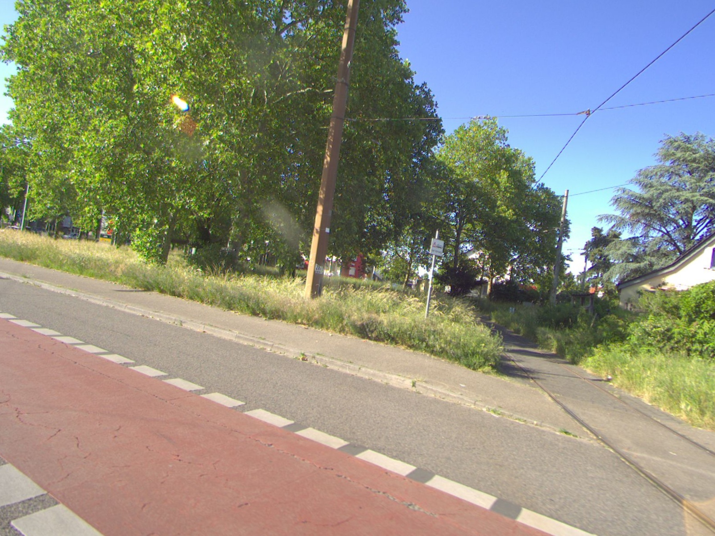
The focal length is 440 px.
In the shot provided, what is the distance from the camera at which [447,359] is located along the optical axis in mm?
8865

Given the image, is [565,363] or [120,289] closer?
[565,363]

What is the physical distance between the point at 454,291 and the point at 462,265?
260 centimetres

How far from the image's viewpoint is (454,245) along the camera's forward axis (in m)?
53.6

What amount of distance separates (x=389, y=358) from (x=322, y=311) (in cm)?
307

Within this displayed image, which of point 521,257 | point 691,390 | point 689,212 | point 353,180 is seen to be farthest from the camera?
point 521,257

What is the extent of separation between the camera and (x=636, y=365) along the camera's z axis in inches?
359

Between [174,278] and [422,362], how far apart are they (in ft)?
31.2

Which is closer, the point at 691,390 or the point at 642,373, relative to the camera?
the point at 691,390

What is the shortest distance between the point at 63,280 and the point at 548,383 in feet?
51.1

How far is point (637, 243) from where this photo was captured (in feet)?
127

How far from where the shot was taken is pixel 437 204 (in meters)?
43.6

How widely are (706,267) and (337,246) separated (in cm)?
2354

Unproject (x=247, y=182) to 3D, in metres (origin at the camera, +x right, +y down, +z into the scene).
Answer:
(-3.93, -2.96, 16.20)

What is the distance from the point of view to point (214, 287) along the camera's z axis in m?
12.8

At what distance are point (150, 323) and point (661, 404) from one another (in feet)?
33.6

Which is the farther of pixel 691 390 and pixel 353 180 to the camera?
pixel 353 180

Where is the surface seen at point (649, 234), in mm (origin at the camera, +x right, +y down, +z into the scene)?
(27447, -3052, 39964)

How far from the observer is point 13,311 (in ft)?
29.3

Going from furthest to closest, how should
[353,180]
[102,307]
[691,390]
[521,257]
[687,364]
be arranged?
[521,257], [353,180], [102,307], [687,364], [691,390]

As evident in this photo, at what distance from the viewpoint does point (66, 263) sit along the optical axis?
18.4m

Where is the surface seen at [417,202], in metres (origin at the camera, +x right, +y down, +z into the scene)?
(3.07, -3.22, 22.47)

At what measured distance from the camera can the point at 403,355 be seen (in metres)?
8.71
